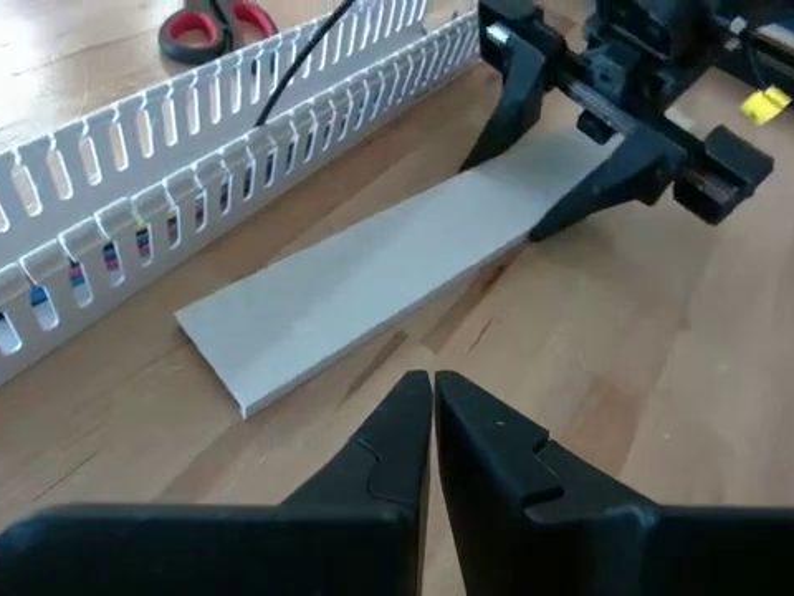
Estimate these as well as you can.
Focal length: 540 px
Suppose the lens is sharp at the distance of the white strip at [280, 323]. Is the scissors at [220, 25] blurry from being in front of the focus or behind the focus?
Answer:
Behind the focus.
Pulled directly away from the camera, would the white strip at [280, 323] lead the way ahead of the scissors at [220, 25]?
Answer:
No.
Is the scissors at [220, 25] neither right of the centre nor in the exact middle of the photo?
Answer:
Yes.
